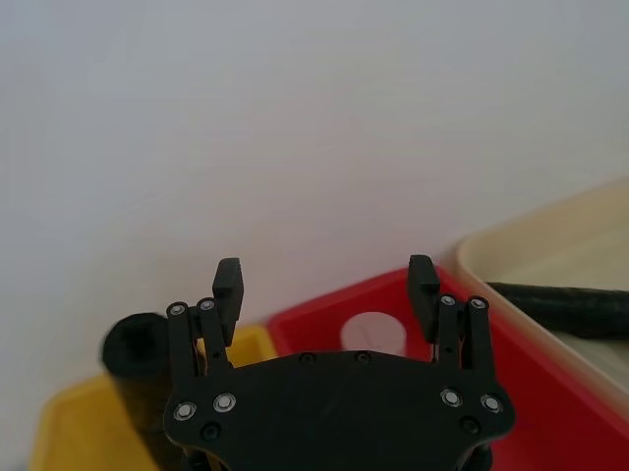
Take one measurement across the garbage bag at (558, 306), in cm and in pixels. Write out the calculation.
Actual size ≈ 4.4 cm
Opposite edges: (557, 330), (560, 287)
Apparent size = sqrt((560 - 557)^2 + (330 - 287)^2) = 43 px
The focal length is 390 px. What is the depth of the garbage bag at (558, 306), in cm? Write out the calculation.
Distance = focal length * actual size / apparent size = 390 * 4.4 / 43 = 39.9 cm
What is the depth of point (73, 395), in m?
0.30
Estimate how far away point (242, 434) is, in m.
0.09
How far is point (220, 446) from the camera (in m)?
0.09
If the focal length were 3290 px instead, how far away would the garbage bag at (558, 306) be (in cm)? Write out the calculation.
Distance = focal length * actual size / apparent size = 3290 * 4.4 / 43 = 336.7 cm
